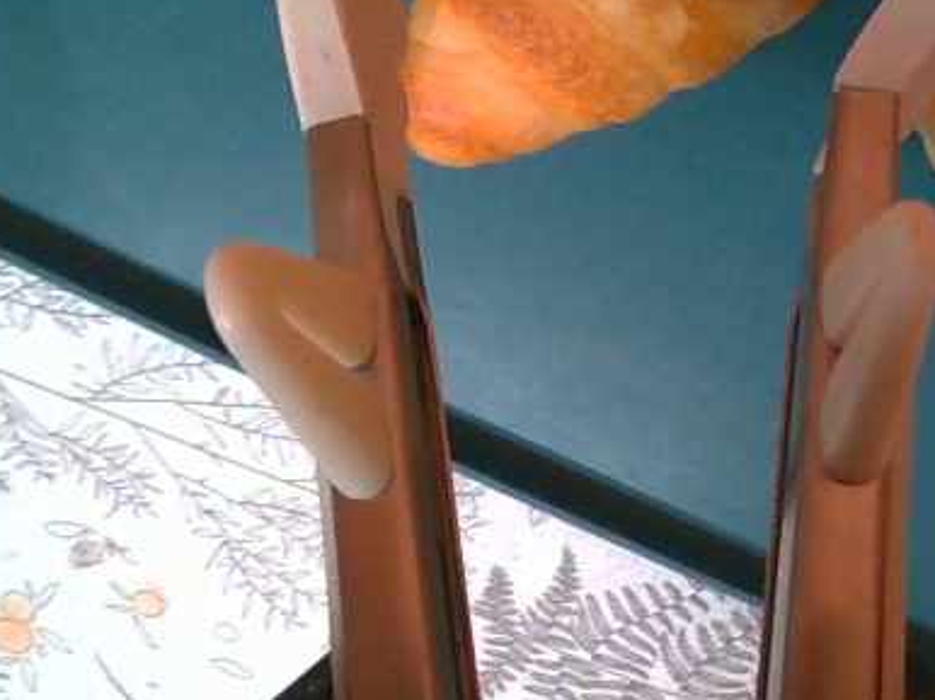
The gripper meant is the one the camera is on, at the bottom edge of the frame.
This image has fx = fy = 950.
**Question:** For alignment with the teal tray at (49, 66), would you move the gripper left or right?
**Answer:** Left

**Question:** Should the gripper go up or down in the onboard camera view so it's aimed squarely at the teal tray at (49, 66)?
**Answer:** Up

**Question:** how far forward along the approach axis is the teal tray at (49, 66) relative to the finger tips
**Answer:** ~5.8 inches

